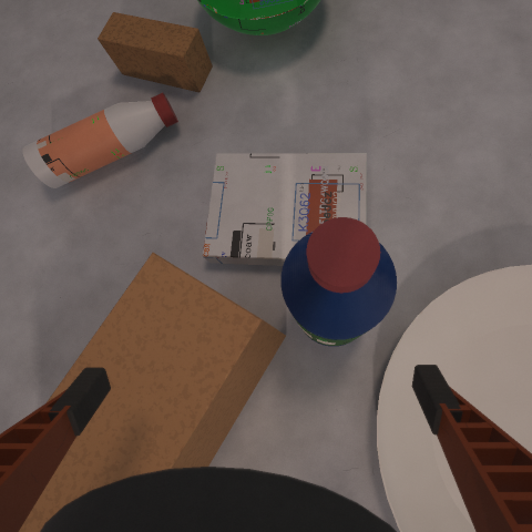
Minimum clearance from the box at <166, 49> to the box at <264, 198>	10 cm
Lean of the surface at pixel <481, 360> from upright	90°
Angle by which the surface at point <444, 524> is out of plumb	68°
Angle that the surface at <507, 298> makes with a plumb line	66°
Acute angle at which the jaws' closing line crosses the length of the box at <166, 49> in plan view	20°
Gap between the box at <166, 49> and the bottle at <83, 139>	3 cm
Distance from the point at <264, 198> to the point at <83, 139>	18 cm
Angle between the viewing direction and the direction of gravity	18°
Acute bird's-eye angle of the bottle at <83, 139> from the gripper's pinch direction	25°
